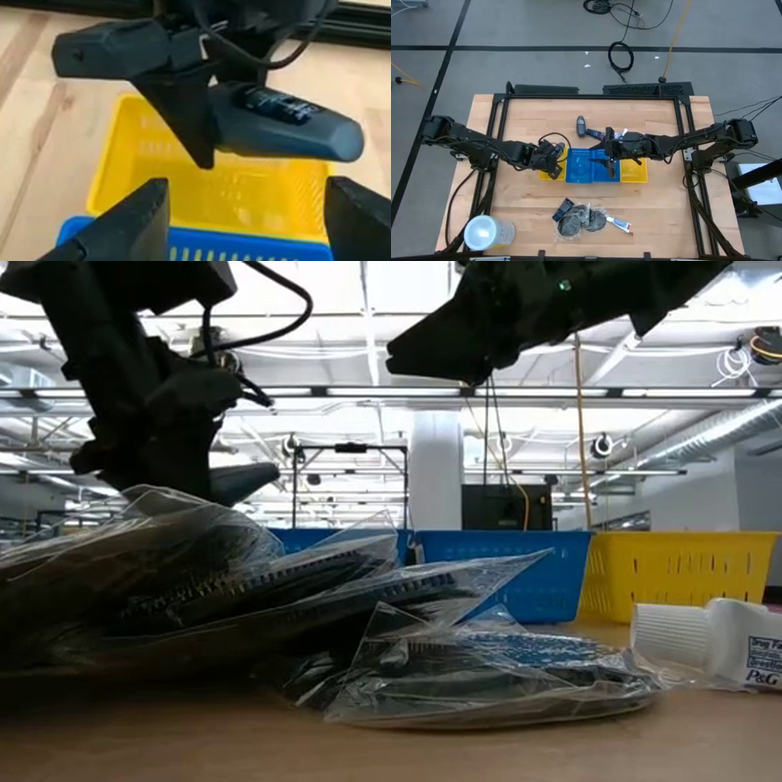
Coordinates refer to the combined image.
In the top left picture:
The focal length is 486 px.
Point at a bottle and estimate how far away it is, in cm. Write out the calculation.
Pixel: (298, 127)
Edges: (283, 157), (288, 95)
Span in pixels = √((288 − 283)² + (157 − 95)²) = 62 px
Physical span ≈ 3.4 cm
Depth = focal length × physical span ÷ span in pixels = 486 × 3.4 ÷ 62 = 26.7 cm
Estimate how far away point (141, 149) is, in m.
0.371
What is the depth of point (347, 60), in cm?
53.1
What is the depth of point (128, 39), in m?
0.211
